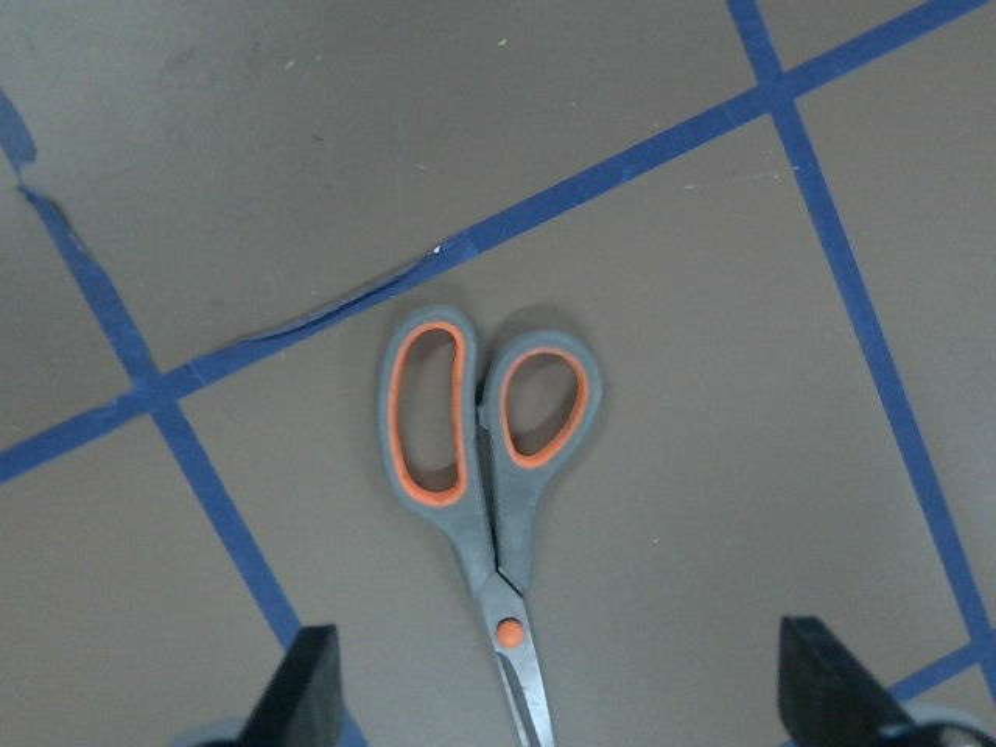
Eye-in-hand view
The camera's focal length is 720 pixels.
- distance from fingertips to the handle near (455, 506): 9.6 cm
